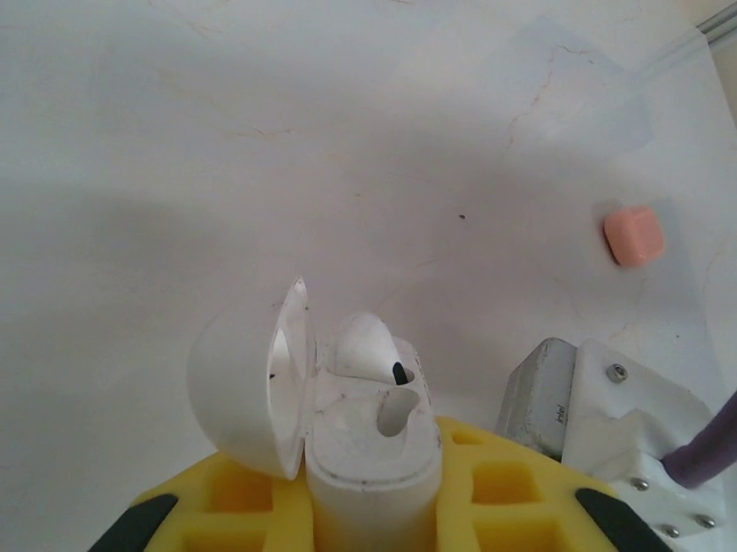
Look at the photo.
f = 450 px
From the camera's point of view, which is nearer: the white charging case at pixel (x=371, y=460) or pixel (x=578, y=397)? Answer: The white charging case at pixel (x=371, y=460)
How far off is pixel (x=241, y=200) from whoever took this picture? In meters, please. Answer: 0.177 meters
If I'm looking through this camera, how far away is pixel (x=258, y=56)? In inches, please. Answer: 7.9 inches
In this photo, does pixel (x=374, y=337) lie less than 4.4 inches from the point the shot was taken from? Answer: Yes
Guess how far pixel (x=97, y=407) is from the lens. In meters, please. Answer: 0.133 meters
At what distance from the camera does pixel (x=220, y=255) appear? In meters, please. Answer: 0.166 meters
